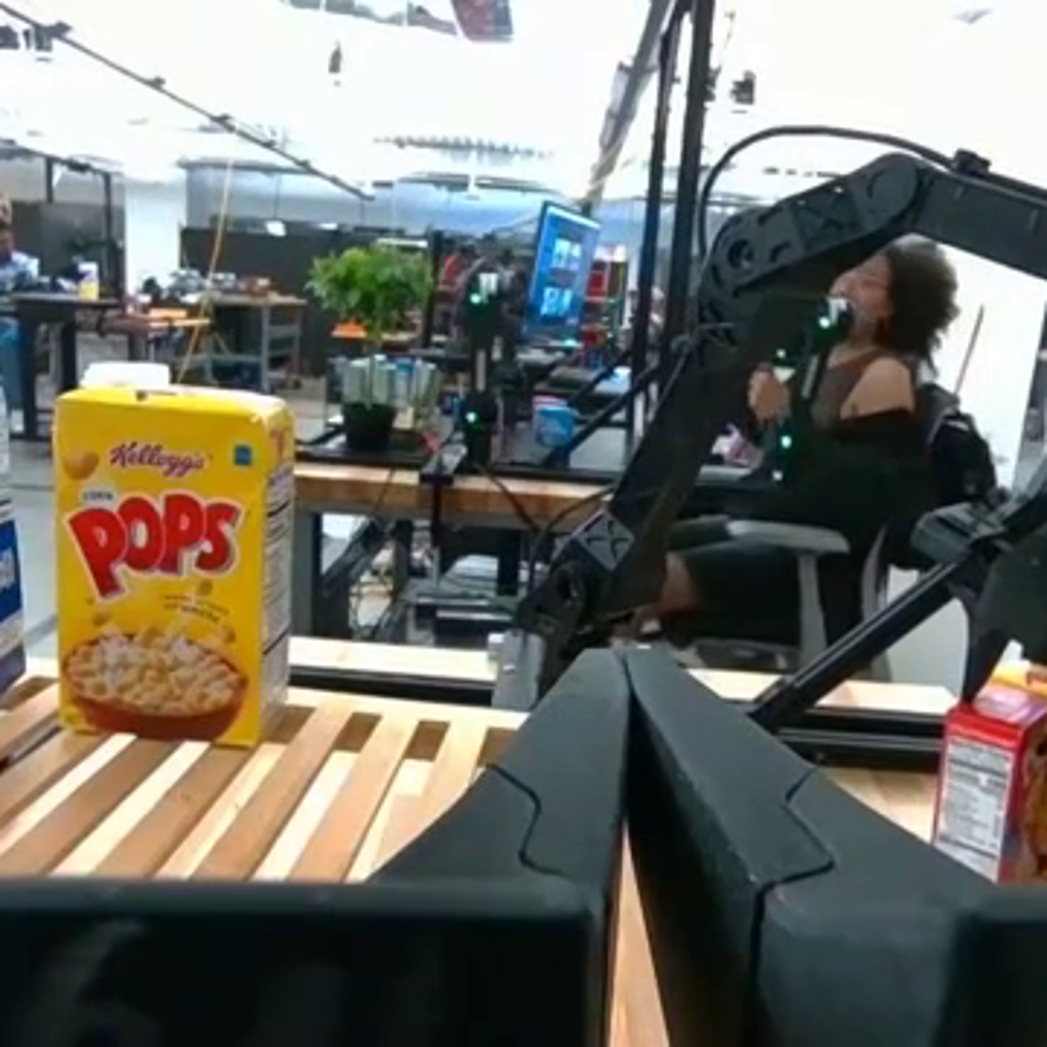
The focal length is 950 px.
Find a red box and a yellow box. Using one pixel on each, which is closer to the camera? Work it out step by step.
Red box: pixel (999, 725), depth ≈ 54.2 cm
Yellow box: pixel (173, 455), depth ≈ 31.6 cm
Comparison: 31.6 < 54.2
Closer: yellow box
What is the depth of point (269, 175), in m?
4.960
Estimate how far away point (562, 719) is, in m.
0.084
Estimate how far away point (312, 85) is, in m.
4.771
